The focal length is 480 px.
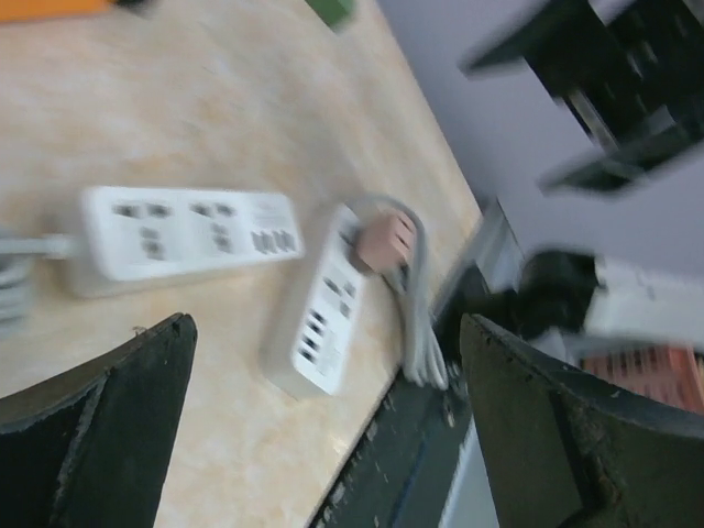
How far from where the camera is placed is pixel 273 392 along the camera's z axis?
0.325 metres

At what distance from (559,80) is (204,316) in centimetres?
27.9

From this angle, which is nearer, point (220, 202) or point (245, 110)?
point (220, 202)

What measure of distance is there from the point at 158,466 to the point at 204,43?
1.132 feet

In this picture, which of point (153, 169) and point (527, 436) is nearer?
point (527, 436)

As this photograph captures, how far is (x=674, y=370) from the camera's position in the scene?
31.19 inches

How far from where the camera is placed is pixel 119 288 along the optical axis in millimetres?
235

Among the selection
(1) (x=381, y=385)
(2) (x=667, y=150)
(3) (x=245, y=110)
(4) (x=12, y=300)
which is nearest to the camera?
(4) (x=12, y=300)

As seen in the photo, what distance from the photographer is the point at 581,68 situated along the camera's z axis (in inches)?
12.18

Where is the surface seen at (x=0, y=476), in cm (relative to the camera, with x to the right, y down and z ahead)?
(-4.6, 2.8, 5.9)

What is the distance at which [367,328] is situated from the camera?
431 millimetres

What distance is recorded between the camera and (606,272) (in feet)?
1.566

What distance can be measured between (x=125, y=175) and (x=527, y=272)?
395 millimetres

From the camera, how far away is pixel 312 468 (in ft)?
1.093

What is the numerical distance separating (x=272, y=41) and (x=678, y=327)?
464 mm

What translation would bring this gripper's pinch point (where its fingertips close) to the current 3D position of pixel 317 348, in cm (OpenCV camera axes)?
(-1.6, 3.9, 17.8)

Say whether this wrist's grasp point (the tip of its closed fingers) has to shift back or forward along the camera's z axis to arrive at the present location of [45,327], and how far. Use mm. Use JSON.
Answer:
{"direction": "forward", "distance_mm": 74}

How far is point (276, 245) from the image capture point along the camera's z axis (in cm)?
32.1

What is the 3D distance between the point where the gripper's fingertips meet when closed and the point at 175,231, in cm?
14.1

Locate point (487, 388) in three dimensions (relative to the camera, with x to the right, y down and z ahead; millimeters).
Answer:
(35, 32, 124)

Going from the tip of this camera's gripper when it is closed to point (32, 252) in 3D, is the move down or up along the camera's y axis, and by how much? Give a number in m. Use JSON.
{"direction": "up", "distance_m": 0.024}

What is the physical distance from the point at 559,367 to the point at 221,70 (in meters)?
0.357

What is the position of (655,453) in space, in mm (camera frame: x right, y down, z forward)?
(39, 24, 62)

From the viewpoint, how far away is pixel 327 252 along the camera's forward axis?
0.366 meters

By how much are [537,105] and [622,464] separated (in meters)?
0.743

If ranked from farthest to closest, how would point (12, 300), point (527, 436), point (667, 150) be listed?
point (667, 150)
point (12, 300)
point (527, 436)

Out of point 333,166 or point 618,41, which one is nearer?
point 618,41
